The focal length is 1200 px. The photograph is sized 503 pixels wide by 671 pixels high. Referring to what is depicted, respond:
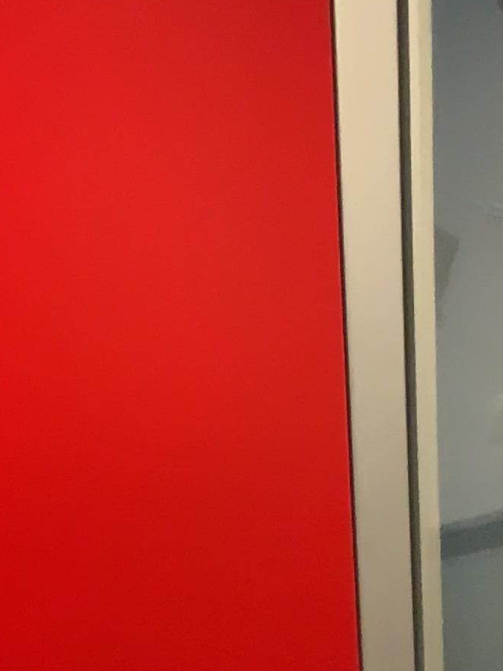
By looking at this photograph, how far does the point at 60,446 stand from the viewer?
2.82 ft

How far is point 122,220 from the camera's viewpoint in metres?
0.83

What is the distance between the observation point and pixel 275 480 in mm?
937

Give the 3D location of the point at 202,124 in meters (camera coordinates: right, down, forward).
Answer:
(-0.03, -0.15, 0.84)

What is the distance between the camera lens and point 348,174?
35.3 inches

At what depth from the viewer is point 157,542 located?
0.91 m

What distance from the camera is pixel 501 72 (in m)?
1.77

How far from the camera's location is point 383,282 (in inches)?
36.5

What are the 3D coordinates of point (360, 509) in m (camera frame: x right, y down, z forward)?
(0.09, 0.14, 0.98)

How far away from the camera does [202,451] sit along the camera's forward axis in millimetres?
906

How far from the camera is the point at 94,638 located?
2.99 feet
